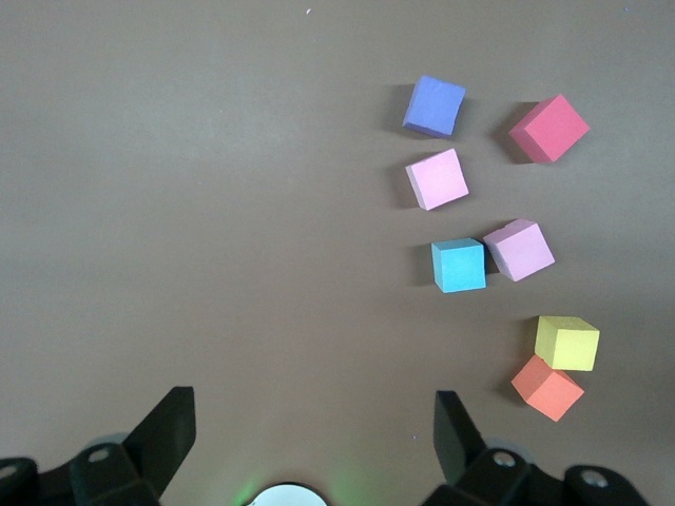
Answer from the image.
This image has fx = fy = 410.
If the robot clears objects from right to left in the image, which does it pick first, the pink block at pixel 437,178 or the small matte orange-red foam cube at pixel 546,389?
the small matte orange-red foam cube
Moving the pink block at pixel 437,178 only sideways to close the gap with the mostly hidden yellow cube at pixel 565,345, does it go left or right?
right
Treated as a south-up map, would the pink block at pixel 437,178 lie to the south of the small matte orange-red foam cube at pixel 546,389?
yes
